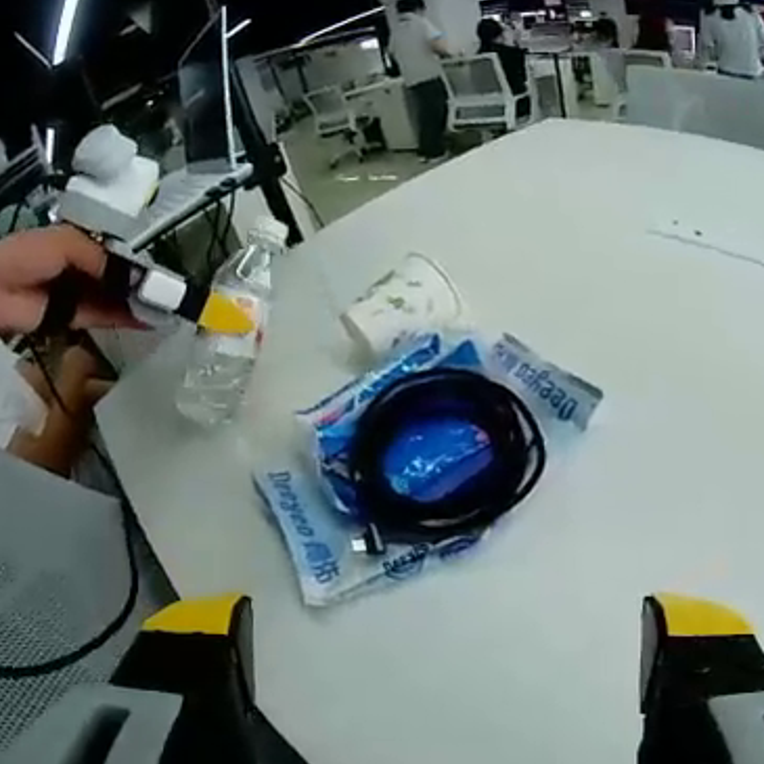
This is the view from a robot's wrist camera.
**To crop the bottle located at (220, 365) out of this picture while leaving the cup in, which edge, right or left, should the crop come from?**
left

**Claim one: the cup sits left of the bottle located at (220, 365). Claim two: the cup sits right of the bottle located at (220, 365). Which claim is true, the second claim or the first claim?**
the second claim

